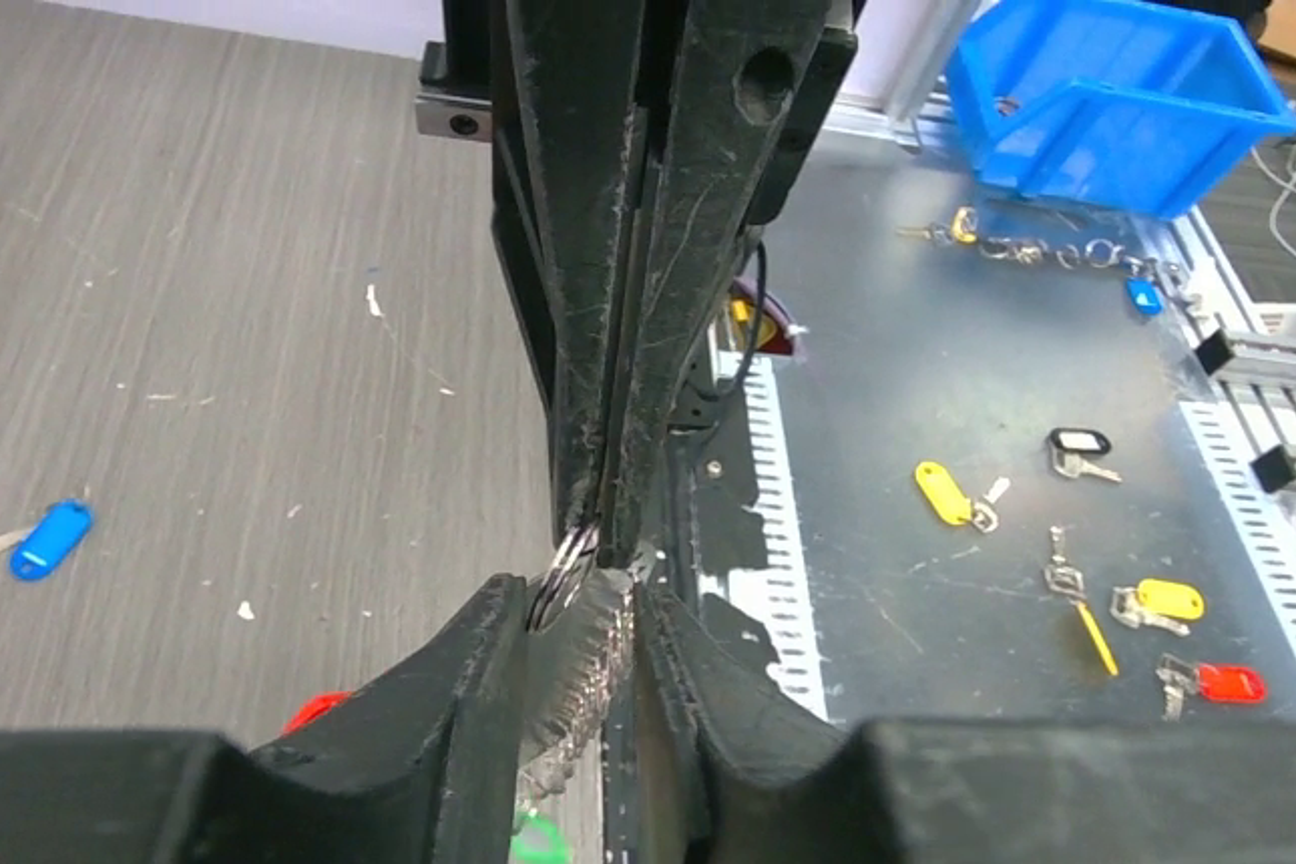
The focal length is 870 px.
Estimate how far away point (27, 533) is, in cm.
46.0
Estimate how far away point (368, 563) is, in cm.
48.6
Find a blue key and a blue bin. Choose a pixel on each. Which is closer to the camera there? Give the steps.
Blue key: pixel (49, 539), depth ≈ 45.6 cm
Blue bin: pixel (1124, 91), depth ≈ 68.2 cm
Compare the depths: 45.6 < 68.2
Closer: blue key
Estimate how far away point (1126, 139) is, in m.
0.722
